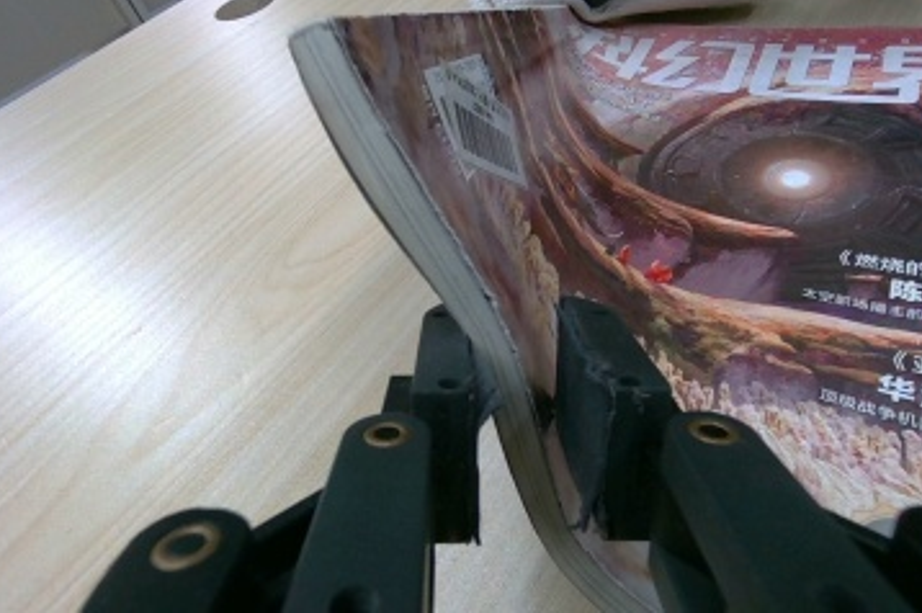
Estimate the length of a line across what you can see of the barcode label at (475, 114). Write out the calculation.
Actual size ≈ 3.0 cm
Endpoints: (456, 61), (496, 173)
Apparent size = √((496 - 456)² + (173 - 61)²) = 119 px
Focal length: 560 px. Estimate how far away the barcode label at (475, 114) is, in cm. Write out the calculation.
Depth = focal length × actual size / apparent size = 560 × 3.0 / 119 = 14.1 cm
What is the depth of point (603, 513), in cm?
8.1
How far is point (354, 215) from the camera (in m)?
0.241
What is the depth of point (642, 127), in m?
0.229
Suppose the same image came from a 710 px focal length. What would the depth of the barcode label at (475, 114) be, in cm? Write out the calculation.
Depth = focal length × actual size / apparent size = 710 × 3.0 / 119 = 17.9 cm
